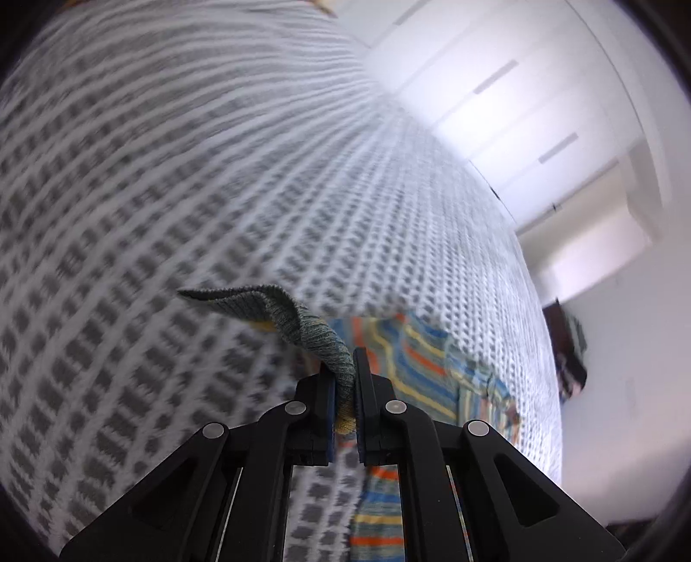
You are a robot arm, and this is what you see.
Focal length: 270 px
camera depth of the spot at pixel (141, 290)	152 millimetres
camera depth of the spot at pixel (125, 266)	148 millimetres
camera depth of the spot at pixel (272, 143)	308 millimetres
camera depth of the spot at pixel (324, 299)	263 millimetres
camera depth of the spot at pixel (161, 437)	121 millimetres
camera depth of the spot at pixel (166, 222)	184 millimetres
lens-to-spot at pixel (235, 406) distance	164 millimetres
